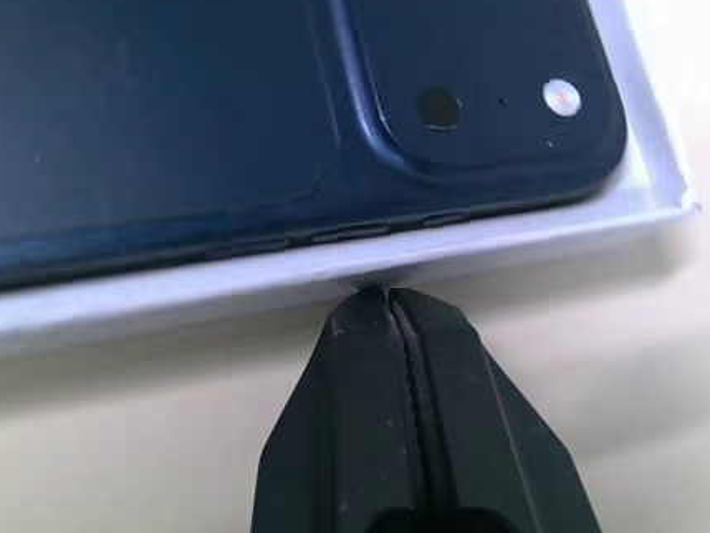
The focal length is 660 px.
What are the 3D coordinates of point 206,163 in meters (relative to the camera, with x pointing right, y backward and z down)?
(-0.019, -0.085, -0.013)

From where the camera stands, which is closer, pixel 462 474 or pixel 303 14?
pixel 462 474

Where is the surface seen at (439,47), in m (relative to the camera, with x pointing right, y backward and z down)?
(0.013, -0.098, -0.033)

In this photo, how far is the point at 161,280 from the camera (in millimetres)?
82

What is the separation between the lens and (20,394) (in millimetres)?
85

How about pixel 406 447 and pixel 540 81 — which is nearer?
pixel 406 447

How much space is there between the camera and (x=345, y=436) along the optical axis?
63 mm

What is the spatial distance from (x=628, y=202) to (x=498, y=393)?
52 millimetres

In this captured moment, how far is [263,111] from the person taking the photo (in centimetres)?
8.9

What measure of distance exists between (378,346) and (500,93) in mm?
46

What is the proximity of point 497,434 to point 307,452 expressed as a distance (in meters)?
0.019

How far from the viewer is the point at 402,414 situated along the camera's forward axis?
0.220 ft

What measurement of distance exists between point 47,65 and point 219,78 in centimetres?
2.2

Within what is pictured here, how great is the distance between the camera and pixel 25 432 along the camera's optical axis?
0.280 ft

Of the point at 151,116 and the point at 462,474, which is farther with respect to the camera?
the point at 151,116

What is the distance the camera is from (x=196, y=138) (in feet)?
0.279

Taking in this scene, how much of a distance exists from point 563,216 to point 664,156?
0.086ft

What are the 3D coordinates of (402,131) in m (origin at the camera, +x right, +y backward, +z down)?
(0.007, -0.093, -0.019)

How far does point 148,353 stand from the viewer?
0.089 m

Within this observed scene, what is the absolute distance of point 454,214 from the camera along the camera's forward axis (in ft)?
0.304

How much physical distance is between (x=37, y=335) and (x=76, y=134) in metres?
0.026
